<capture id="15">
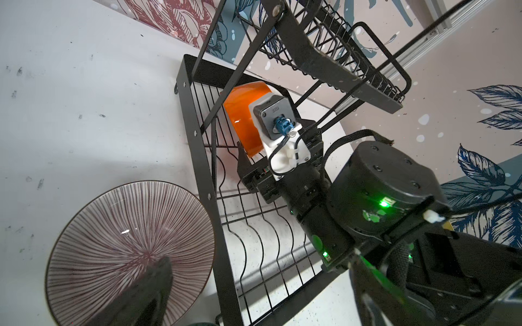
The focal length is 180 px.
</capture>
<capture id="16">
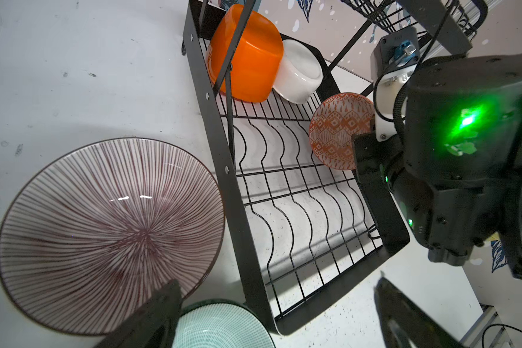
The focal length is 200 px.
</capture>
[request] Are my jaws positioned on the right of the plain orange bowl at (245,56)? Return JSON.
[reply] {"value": true}
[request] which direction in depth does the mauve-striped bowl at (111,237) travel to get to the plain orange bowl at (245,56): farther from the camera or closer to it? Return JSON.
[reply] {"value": "farther"}
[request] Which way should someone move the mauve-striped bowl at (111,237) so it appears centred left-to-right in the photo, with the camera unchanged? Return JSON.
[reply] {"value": "right"}
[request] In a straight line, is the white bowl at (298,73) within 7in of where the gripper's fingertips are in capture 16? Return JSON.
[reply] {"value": false}
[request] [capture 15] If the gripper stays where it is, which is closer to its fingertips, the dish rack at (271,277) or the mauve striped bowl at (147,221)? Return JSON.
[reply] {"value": "mauve striped bowl"}
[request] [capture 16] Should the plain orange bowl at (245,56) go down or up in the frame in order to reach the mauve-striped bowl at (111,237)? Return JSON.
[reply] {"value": "down"}
